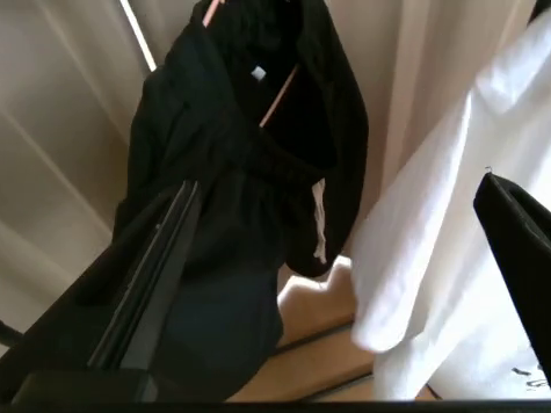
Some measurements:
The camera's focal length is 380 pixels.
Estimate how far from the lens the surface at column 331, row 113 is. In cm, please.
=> 40.9cm.
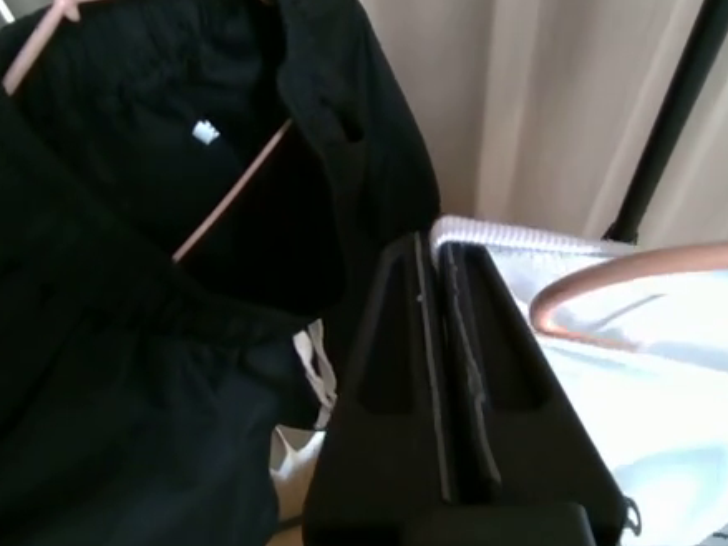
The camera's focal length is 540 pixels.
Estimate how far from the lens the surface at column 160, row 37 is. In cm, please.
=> 26.0cm.
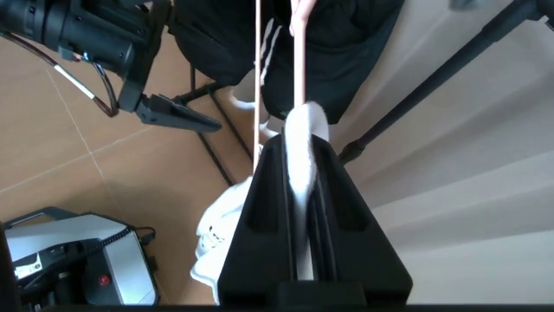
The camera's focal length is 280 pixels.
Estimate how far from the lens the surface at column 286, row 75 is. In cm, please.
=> 73.8cm.
